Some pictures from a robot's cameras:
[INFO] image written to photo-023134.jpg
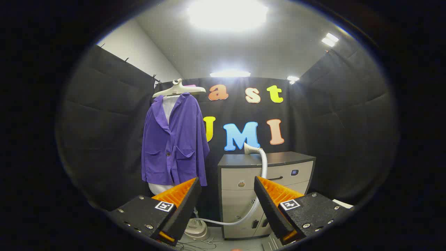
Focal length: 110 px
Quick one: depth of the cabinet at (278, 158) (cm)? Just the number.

57.5

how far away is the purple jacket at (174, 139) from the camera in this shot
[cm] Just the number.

53.1

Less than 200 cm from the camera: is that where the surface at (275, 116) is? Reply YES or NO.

YES

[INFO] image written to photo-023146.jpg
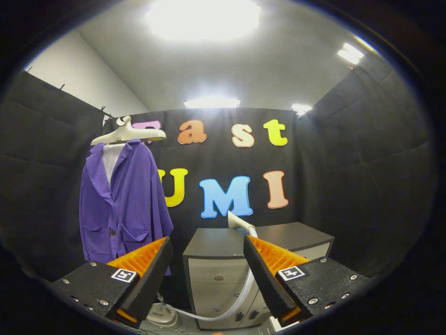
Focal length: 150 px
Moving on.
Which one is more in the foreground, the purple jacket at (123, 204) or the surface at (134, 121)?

purple jacket at (123, 204)

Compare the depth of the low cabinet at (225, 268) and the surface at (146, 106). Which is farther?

surface at (146, 106)

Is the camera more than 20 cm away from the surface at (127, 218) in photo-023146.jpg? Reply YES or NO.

YES

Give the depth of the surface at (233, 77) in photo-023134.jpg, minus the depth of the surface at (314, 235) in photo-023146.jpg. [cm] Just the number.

85.5

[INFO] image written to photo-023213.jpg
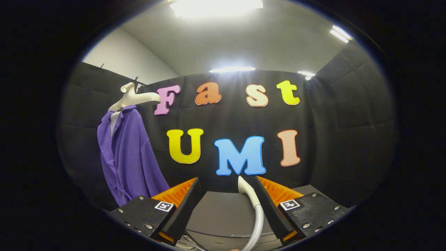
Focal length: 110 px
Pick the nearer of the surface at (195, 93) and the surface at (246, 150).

surface at (246, 150)

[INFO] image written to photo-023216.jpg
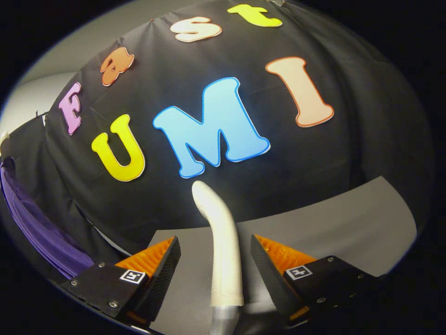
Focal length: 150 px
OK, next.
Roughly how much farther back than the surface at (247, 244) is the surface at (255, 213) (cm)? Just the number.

38.0

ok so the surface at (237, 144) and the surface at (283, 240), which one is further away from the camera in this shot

surface at (237, 144)

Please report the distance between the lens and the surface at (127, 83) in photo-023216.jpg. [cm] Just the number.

45.3

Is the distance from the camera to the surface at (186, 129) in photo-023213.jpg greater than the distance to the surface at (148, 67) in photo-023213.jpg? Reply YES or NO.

NO

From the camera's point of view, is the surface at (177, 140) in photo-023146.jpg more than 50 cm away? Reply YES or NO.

YES

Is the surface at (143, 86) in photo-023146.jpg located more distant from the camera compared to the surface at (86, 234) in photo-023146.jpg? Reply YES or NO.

YES

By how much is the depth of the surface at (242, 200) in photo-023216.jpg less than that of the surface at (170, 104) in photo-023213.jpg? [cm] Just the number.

31.5

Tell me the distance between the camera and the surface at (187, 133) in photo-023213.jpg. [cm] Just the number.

84.5

